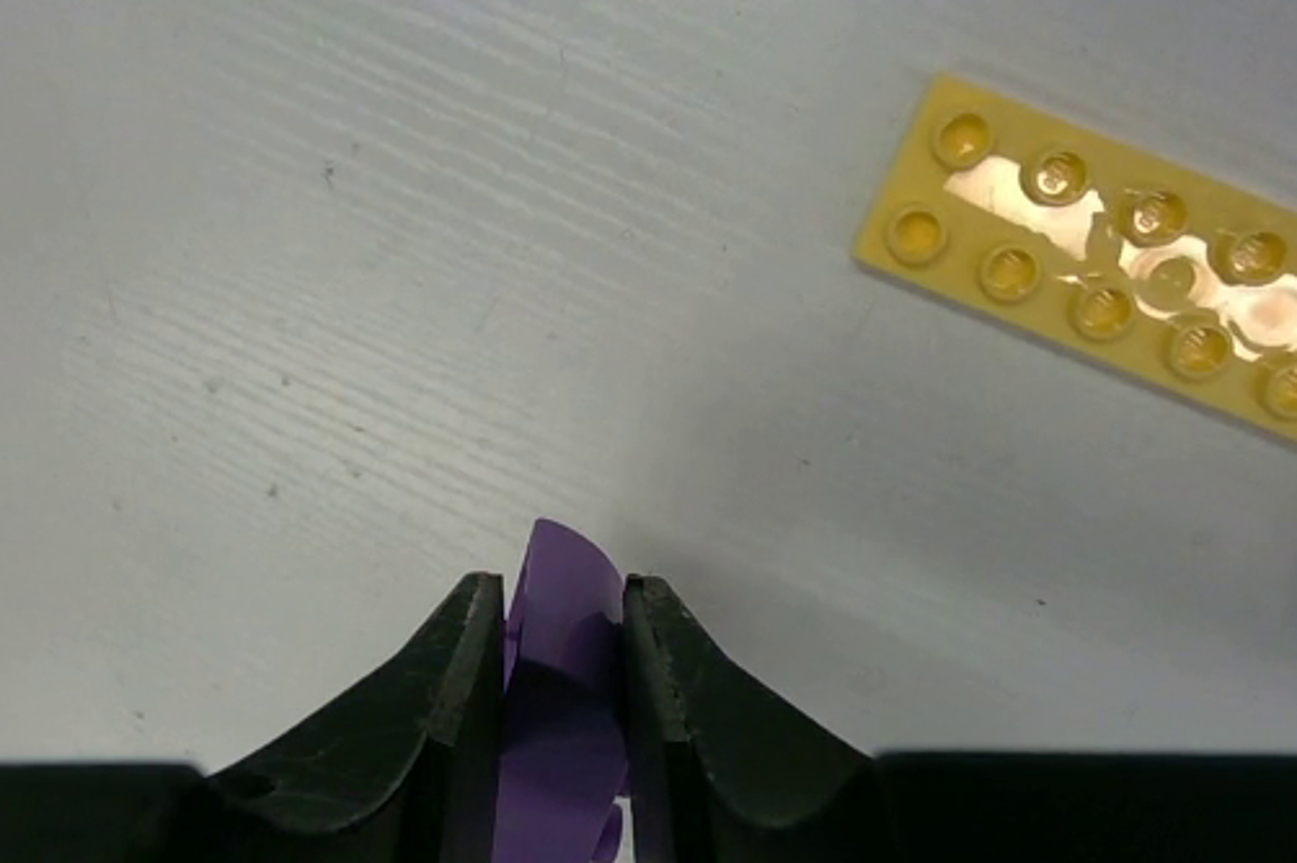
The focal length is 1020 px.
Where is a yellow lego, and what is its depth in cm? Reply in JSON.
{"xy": [1182, 280], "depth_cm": 16.0}
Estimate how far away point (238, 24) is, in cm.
18.9
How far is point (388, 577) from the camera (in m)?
0.218
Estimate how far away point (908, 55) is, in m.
0.167
